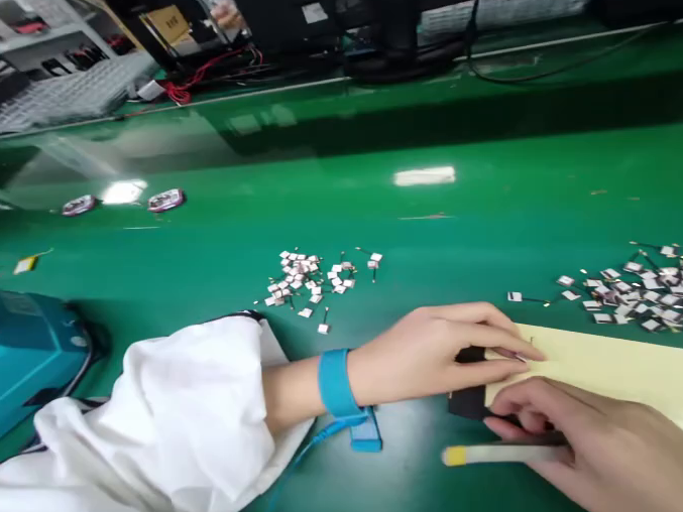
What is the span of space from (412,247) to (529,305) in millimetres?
113

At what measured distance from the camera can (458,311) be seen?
211 mm

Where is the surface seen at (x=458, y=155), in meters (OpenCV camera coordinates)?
(0.244, -0.281, 0.641)

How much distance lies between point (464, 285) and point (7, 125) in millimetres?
1086

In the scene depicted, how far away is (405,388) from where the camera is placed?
0.194 metres

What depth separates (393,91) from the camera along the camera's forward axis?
1.735ft

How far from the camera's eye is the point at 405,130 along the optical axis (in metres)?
0.620

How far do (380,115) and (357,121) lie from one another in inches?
1.95

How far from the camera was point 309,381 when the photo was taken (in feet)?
0.673

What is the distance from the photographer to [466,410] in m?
0.217

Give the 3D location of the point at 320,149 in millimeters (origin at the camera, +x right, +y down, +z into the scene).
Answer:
(-50, -329, 701)

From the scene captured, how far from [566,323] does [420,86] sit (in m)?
0.522

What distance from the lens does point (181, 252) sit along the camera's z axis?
48.0cm

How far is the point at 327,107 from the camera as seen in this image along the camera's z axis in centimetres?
59.2

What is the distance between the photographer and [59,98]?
2.269 ft

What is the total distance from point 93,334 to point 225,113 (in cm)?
62.3

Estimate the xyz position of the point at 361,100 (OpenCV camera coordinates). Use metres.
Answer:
(0.038, -0.387, 0.559)
